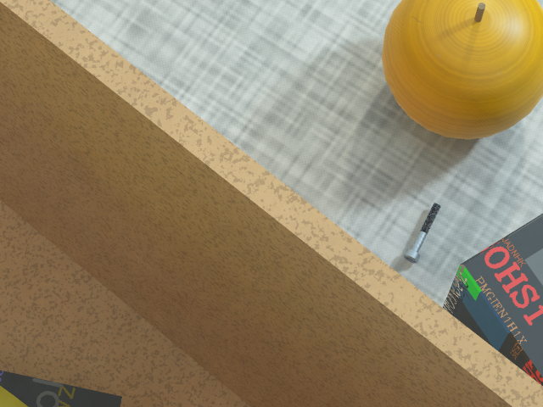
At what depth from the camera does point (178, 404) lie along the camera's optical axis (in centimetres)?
56.5

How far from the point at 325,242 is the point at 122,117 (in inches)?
2.35

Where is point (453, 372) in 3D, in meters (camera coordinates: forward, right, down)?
(0.356, 0.040, 0.037)

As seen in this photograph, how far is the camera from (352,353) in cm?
40.5

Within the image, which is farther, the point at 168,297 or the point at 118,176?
the point at 168,297

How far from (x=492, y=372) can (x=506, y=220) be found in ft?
0.817

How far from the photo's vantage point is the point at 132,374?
56.9cm

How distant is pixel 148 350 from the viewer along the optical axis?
57.2 cm

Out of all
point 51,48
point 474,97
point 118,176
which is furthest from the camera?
point 474,97

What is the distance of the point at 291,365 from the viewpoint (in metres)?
0.467

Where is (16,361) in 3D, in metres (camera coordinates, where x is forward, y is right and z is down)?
(0.570, -0.089, 0.055)

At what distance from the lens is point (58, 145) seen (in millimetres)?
452

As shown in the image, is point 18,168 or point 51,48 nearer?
point 51,48

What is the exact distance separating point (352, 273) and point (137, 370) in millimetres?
228

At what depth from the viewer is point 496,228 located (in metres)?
0.591

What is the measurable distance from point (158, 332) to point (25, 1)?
219 mm

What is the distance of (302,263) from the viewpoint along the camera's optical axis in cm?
37.2

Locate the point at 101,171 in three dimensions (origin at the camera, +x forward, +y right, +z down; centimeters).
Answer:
(44.1, -4.6, -0.9)

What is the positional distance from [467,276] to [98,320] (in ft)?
0.458

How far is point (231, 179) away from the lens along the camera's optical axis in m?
0.362

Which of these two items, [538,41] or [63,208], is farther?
[538,41]

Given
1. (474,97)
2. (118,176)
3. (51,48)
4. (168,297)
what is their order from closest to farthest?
(51,48) < (118,176) < (168,297) < (474,97)

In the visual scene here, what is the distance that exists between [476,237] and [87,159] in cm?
19.5
